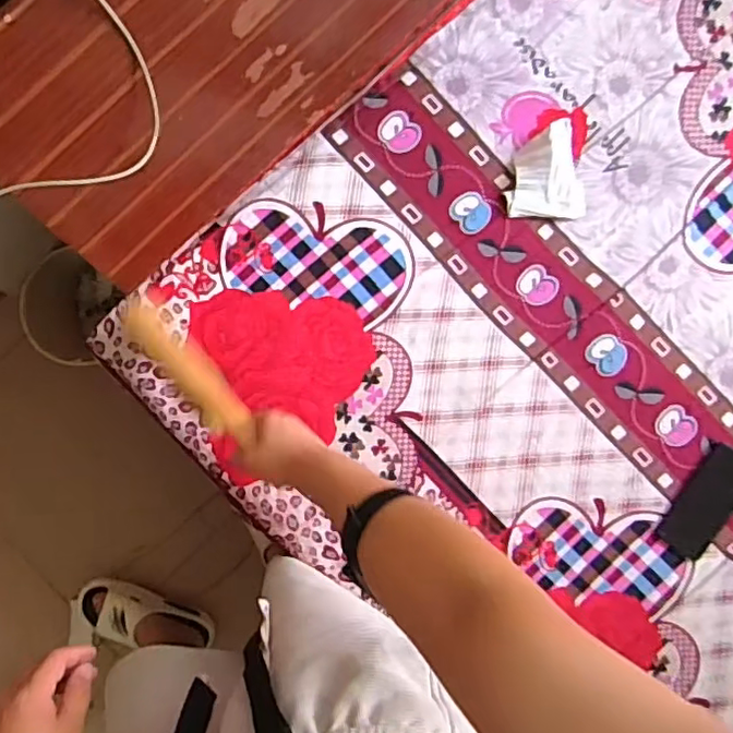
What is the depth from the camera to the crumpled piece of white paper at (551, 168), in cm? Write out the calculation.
Opposite edges: (558, 118), (557, 220)
Physical size across the line of sight ≈ 14.6 cm
Size in the image = sqrt((558 - 557)^2 + (220 - 118)^2) = 102 px
Focal length ≈ 650 px
Depth = focal length * physical size / size in the image = 650 * 14.6 / 102 = 93.0 cm
